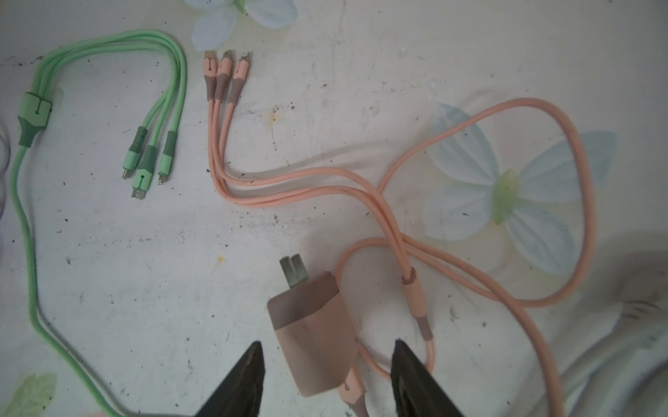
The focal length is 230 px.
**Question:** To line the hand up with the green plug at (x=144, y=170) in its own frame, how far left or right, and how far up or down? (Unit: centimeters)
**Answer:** left by 14.0 and up by 3.9

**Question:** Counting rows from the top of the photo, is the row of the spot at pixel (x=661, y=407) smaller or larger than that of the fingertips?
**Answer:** larger

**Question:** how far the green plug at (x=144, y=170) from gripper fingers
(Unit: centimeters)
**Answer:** 18.2

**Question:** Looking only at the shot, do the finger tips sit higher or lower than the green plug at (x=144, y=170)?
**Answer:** lower

